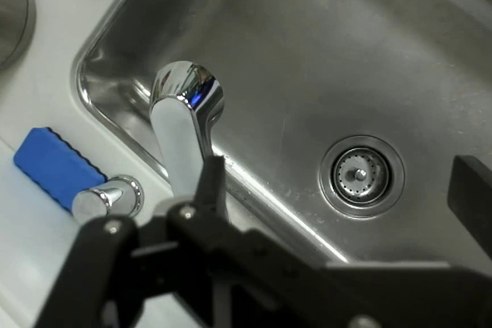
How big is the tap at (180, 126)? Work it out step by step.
Actual size ≈ 9.1 cm
Edges: (168, 181), (195, 64)
Size in the image = √((195 - 168)² + (181 - 64)²) = 120 px
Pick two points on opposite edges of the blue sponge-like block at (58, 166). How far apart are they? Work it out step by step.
Actual size ≈ 6.0 cm
Edges: (40, 187), (74, 149)
Size in the image = √((74 - 40)² + (187 - 149)²) = 51 px
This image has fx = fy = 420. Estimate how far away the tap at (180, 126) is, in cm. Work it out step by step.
Depth = focal length · actual size / size in the image = 420 · 9.1 / 120 = 31.9 cm
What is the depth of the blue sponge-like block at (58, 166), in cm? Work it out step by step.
Depth = focal length · actual size / size in the image = 420 · 6.0 / 51 = 49.4 cm
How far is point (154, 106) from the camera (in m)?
0.301
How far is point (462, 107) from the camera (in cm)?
55.7
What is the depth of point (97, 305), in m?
0.082
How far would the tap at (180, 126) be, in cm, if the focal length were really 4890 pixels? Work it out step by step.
Depth = focal length · actual size / size in the image = 4890 · 9.1 / 120 = 370.8 cm
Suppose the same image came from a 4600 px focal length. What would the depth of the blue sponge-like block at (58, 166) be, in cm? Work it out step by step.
Depth = focal length · actual size / size in the image = 4600 · 6.0 / 51 = 541.2 cm
